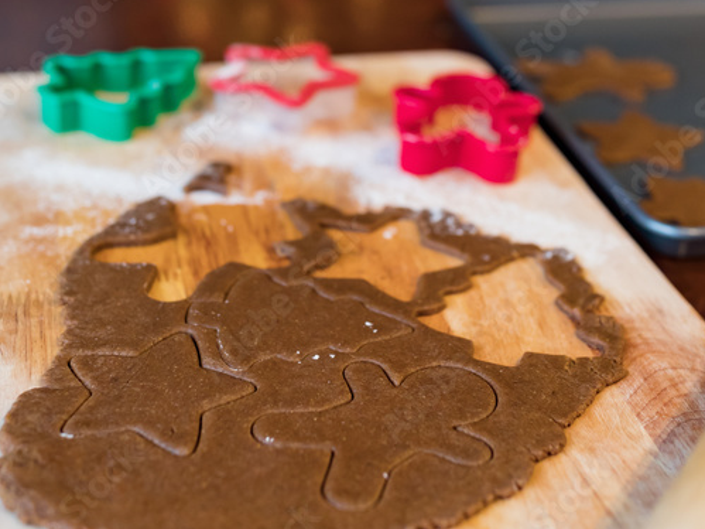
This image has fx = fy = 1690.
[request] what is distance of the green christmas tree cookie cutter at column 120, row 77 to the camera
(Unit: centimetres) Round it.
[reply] approximately 91 cm
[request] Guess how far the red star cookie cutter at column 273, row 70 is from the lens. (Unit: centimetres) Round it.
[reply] approximately 93 cm
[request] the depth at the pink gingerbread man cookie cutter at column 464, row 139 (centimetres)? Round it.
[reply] approximately 84 cm
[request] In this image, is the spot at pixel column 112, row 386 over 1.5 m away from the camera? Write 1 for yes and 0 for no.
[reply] 0
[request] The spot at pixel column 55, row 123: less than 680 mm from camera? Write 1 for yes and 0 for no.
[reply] 0
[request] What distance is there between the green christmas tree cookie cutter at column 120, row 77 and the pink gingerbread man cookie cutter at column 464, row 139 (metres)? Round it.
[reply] approximately 0.20 m
